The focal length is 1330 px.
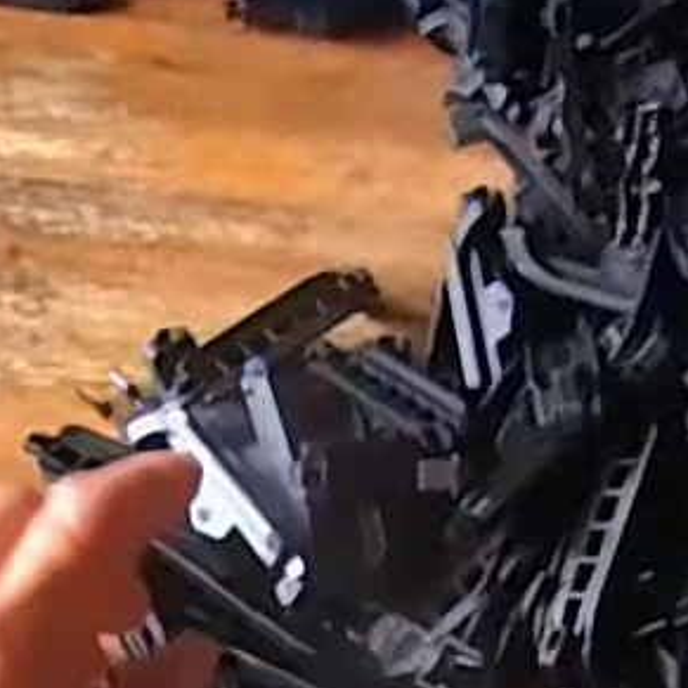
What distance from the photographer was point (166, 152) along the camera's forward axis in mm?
470

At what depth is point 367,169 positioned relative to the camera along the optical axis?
1.527 ft

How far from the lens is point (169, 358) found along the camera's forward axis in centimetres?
39.1

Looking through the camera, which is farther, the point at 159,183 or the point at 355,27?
the point at 355,27

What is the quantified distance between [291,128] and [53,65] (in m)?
0.092

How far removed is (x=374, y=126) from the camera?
478mm

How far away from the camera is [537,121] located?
447mm

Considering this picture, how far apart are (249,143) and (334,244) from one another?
0.058 meters

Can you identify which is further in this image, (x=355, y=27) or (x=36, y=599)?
(x=355, y=27)

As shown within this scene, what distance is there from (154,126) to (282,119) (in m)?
0.044

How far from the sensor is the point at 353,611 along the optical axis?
338 millimetres

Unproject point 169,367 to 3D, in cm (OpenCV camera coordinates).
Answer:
(-5.1, 0.7, 39.0)

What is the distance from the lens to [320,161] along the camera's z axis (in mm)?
467

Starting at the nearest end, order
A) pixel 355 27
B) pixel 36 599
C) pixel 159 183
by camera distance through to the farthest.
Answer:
pixel 36 599
pixel 159 183
pixel 355 27

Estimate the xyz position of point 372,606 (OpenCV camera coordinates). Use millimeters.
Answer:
(7, 67, 337)

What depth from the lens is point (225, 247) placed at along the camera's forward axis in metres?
0.442

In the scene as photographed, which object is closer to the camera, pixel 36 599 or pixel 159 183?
pixel 36 599

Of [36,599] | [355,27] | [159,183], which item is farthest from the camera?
[355,27]

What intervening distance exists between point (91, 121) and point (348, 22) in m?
0.103

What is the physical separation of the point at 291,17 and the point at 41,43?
0.092m

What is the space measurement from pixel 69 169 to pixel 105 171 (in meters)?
0.012

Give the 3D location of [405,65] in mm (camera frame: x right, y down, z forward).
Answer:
(23, -100, 497)

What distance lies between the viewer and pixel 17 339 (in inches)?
16.20
